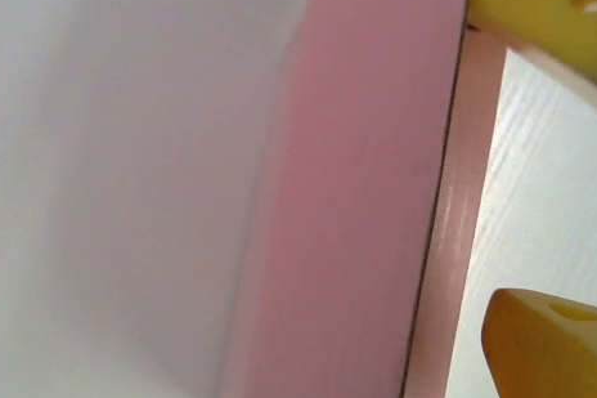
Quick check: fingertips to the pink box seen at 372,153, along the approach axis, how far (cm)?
About 1.8 cm.
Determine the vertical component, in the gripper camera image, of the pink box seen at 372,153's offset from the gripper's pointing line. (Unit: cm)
Target offset 2.4 cm up.
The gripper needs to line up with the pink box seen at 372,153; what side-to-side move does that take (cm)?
Maybe 2.6 cm right.
